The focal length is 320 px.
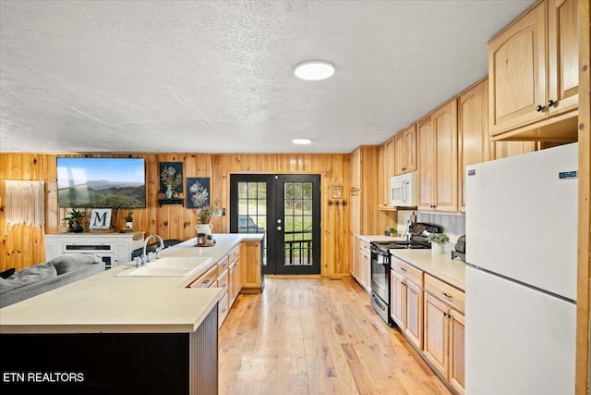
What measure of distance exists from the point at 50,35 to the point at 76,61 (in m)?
0.33

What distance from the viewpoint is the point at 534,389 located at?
1.32m

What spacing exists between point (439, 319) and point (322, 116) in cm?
213

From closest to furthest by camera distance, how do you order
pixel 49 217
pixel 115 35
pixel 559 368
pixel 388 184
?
pixel 559 368 → pixel 115 35 → pixel 388 184 → pixel 49 217

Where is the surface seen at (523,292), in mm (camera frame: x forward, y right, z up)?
(1354, 962, -402)

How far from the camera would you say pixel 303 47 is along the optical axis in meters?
1.81

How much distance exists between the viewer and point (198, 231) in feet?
12.9

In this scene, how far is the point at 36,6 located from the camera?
1436 millimetres

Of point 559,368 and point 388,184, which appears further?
point 388,184

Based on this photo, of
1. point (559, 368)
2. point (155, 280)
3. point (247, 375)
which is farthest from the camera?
point (247, 375)

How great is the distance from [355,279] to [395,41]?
4.57 meters

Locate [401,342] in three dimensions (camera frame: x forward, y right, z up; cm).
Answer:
(317, 104, -143)

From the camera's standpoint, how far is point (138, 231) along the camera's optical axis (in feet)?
19.1

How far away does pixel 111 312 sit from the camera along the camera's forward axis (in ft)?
4.92

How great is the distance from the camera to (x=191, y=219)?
19.7 ft

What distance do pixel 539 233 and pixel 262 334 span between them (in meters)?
2.78

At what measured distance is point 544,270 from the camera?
1241 millimetres

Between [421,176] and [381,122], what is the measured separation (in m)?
0.75

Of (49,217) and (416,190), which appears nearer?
(416,190)

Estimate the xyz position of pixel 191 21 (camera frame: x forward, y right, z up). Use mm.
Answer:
(1554, -503, 850)

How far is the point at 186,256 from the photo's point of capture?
9.96ft

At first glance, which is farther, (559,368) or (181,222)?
(181,222)

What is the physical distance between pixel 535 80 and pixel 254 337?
3.08 metres
